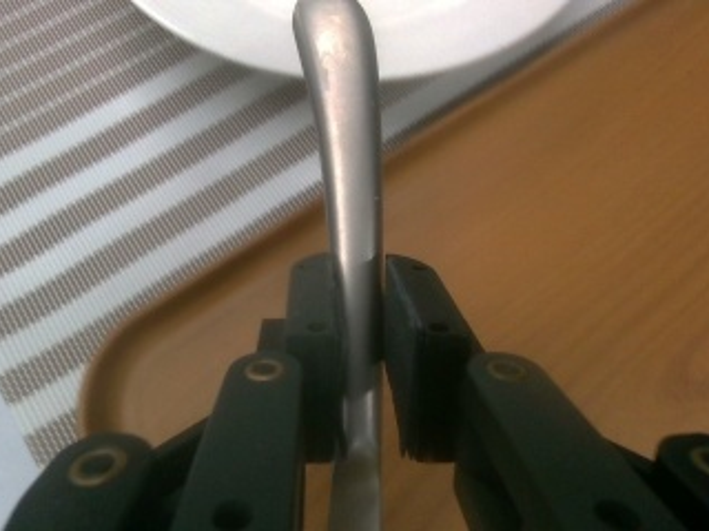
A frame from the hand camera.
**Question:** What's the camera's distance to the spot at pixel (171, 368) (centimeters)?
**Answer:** 15.5 cm

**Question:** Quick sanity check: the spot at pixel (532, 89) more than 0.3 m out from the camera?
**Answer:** no

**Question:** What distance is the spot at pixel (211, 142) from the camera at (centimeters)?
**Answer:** 18.6 cm

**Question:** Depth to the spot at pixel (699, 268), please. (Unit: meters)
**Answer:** 0.187 m

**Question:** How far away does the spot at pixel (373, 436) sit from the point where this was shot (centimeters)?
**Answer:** 9.1 cm

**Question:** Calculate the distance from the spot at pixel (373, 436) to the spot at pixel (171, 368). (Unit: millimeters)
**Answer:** 91 mm

